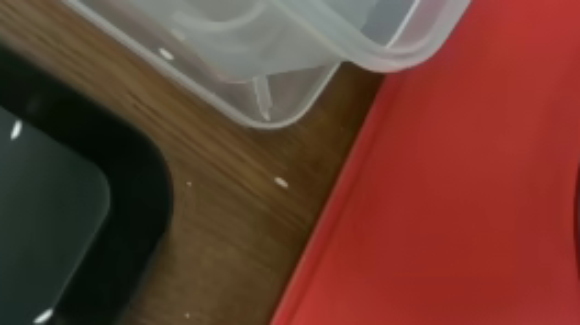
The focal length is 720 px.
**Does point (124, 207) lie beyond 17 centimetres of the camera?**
Yes.

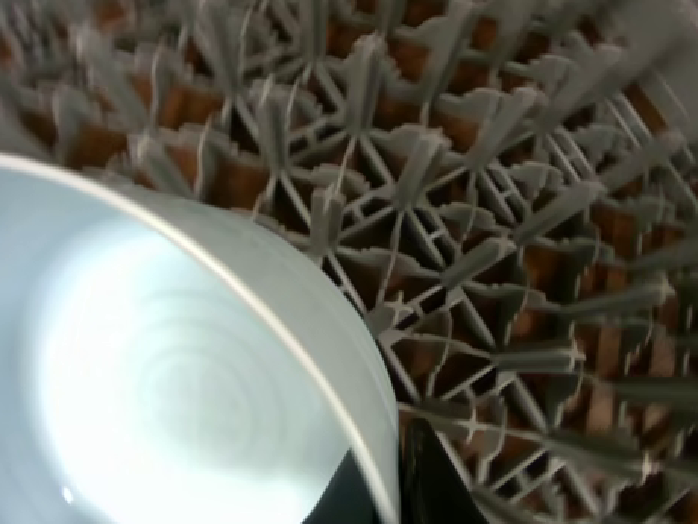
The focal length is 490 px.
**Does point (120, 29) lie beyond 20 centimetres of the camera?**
Yes.

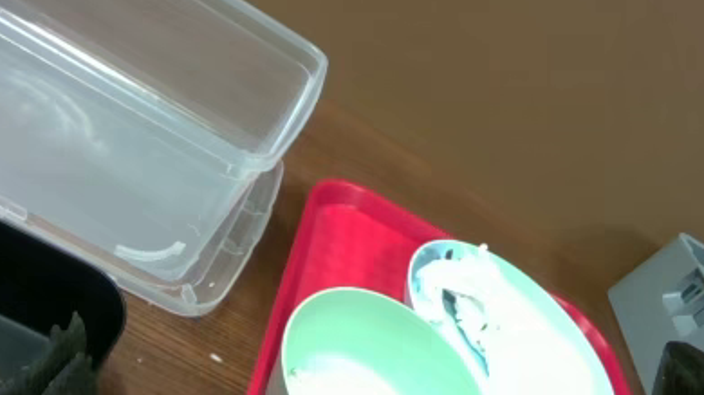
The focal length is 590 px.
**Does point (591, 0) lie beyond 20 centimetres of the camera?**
Yes.

